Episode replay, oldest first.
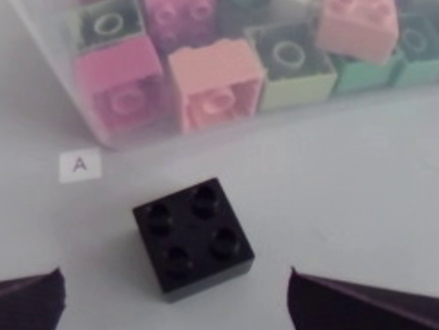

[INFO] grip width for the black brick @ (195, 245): 0.032 m
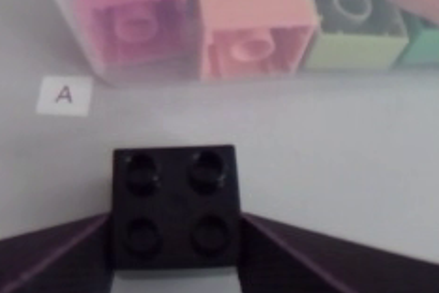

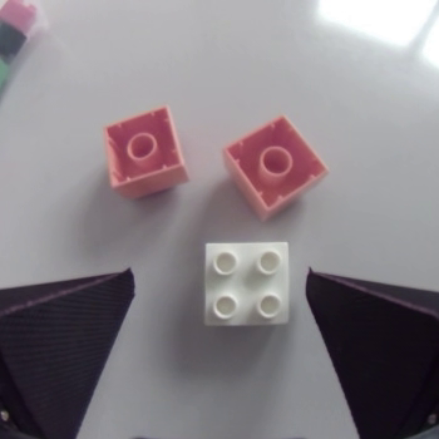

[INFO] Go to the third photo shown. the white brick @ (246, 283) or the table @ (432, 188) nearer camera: The white brick
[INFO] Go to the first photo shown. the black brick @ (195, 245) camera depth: 0.127 m
